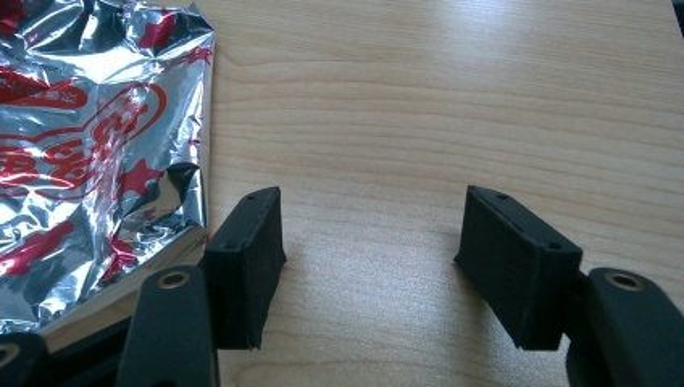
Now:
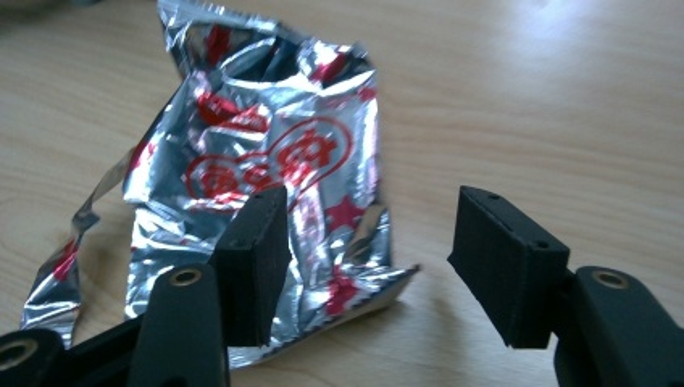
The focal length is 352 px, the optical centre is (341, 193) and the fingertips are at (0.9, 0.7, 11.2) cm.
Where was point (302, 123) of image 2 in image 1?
[122, 92]
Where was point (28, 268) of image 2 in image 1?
out of view
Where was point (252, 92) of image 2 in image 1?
[66, 64]
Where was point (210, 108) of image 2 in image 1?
[3, 84]
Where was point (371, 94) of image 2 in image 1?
[204, 55]
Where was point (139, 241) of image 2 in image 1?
out of view
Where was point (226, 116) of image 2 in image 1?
[26, 92]
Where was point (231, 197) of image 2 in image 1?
[25, 178]
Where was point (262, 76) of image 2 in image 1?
[78, 45]
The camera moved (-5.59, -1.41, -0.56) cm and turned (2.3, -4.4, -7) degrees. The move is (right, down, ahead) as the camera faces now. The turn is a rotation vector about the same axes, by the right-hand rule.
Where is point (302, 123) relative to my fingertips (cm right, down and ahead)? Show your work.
In image 1: (122, 92)
Lens distortion: small
With the camera's turn undone = (122, 92) rotated by (-2.3, 4.4, 7) degrees = (172, 88)
Parallax in x = 172 − 302 = -130 px
Pixels from centre = 172 − 341 = -169 px
Depth = (focal length × move right − pixels from centre × move ahead) / parallax = (352 × (-5.59) − (-169) × (-0.56)) / (-130) = (-1967.68 − 94.64) / (-130) = -2062.32 / (-130) = 15.9 cm
Right of the camera = (x − centre x) × depth / focal length = (302 − 341) × 15.9 / 352 = -1.8 cm
Down from the camera = (y − centre y) × depth / focal length = (123 − 193) × 15.9 / 352 = -3.2 cm
From the fingertips = (right, down, depth) − fingertips = (-1.8, -3.2, 15.9) − (0.9, 0.7, 11.2) = (-2.7, -3.9, 4.7) cm
Would the fingertips close on that exact spot? no
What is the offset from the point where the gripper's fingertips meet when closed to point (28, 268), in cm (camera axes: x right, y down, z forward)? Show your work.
In image 1: out of view, so can't triangulate
Depth ≈ 13.6 cm
Right of the camera = (x − centre x) × depth / focal length = (28 − 341) × 13.6 / 352 = -12.1 cm
Down from the camera = (y − centre y) × depth / focal length = (268 − 193) × 13.6 / 352 = 2.9 cm
From the fingertips = (right, down, depth) − fingertips = (-12.1, 2.9, 13.6) − (0.9, 0.7, 11.2) = (-13.0, 2.2, 2.4) cm
Would the fingertips close on that exact spot? no
